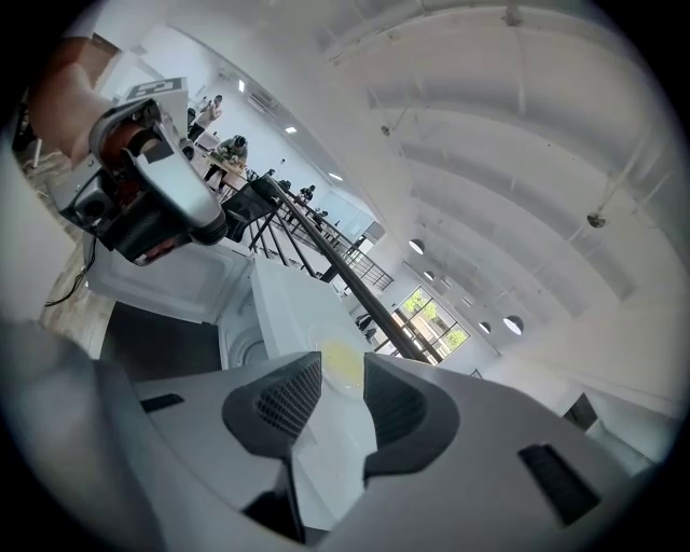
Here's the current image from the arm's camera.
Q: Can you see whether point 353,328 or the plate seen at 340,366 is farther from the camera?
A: point 353,328
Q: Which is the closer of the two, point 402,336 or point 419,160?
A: point 402,336
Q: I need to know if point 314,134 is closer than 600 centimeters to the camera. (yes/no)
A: Yes
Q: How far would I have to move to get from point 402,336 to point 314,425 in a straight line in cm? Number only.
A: 61.9
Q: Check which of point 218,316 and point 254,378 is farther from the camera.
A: point 218,316
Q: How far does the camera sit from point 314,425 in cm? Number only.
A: 14.1
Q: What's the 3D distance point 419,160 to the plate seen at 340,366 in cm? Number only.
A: 439.4
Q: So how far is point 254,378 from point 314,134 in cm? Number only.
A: 377.2
